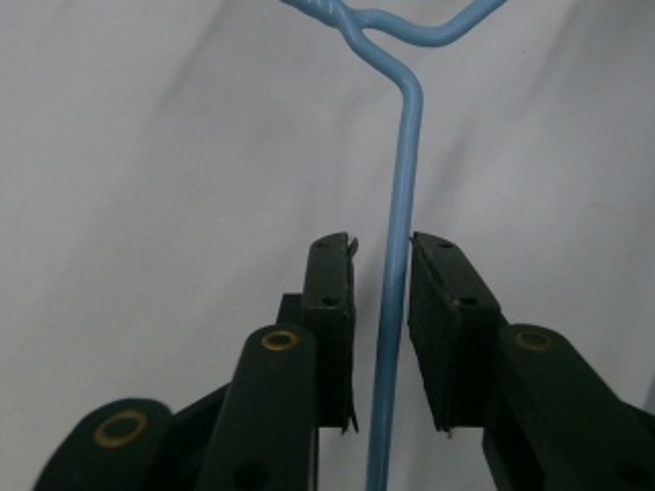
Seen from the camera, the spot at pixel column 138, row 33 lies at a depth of 153 mm.
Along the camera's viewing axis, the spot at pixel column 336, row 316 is 74 mm out.
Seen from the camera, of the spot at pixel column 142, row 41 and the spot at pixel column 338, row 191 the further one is the spot at pixel column 142, row 41.
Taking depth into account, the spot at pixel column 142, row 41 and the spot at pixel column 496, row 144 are 122 mm apart.
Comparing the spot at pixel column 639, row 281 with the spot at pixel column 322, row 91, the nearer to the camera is the spot at pixel column 639, row 281.
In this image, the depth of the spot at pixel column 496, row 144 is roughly 128 mm.
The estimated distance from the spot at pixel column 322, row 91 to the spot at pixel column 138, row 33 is 70 mm.
